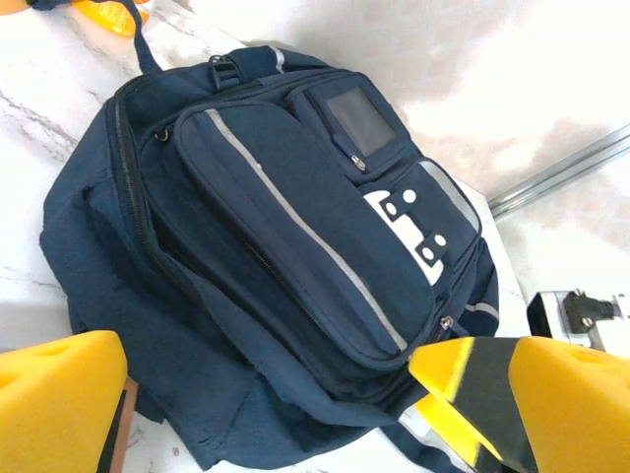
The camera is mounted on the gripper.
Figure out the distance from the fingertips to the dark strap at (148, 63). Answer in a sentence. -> The separation between the fingertips and the dark strap at (148, 63) measures 339 mm.
